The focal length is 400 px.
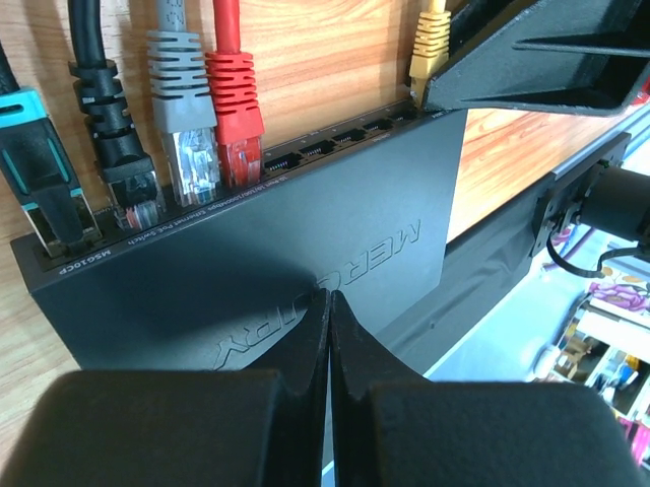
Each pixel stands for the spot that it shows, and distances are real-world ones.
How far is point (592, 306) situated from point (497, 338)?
1.886ft

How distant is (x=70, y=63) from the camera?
0.078 meters

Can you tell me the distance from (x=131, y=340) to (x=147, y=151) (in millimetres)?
50

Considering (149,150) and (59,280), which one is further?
(149,150)

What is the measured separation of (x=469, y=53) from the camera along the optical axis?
133mm

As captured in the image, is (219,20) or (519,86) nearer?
(219,20)

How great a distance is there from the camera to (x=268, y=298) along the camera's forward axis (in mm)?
127

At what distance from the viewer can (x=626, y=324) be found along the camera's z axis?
836mm

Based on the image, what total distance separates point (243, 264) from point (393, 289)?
88 millimetres

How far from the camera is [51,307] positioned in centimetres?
8.2

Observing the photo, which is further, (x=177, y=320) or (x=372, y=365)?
(x=177, y=320)

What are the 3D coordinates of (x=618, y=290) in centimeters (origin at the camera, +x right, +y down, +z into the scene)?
(62.9, 9.8, 86.2)

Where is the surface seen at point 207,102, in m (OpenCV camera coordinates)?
(-0.030, -0.034, 0.095)

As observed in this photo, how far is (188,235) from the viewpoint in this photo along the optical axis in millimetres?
98

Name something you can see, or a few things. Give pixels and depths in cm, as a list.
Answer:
- red plug (235,113): 10.0 cm
- yellow plug (429,46): 14.0 cm

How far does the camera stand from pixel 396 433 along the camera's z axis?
0.098 ft

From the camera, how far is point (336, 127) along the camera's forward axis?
14.3 cm

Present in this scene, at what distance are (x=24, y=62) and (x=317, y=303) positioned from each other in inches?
3.70
